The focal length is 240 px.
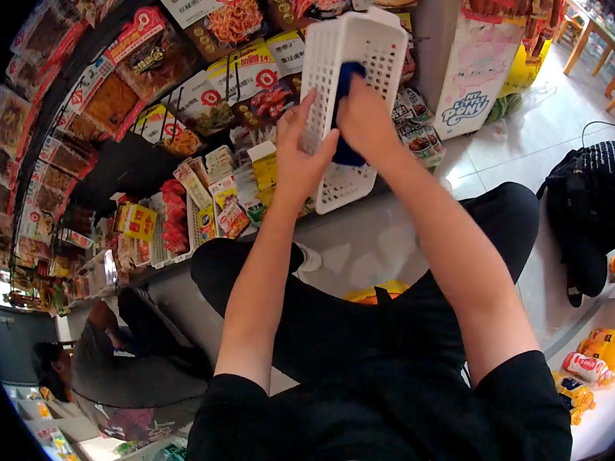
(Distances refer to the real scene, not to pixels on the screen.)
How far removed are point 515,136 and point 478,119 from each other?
32.0cm

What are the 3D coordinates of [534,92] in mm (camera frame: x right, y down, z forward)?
(900, -557, 476)

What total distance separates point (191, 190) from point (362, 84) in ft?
2.389

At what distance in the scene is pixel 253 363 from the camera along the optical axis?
286 millimetres

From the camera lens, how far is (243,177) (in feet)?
2.186

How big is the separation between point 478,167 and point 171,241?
3.953 ft

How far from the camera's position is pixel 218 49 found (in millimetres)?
409

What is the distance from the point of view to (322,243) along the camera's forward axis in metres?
1.041

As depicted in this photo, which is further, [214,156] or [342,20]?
[214,156]

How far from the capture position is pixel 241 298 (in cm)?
31.1

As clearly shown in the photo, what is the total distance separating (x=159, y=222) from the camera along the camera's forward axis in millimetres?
895

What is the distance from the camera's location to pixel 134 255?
2.784ft

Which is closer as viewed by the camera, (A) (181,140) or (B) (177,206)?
(A) (181,140)

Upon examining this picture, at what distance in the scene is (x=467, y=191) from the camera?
2.382ft

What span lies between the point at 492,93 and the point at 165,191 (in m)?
1.244

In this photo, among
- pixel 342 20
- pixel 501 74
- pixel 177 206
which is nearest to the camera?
pixel 342 20

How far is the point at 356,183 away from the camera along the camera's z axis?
1.336ft

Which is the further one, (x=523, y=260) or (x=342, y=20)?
(x=523, y=260)

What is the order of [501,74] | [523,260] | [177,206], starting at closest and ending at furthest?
[523,260] → [501,74] → [177,206]

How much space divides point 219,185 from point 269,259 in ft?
1.600

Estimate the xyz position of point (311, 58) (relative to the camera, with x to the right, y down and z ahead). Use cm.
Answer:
(0.1, -22.0, 24.4)

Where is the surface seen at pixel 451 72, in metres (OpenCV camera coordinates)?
(0.353, -0.397, 0.407)

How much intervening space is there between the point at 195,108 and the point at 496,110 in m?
1.119
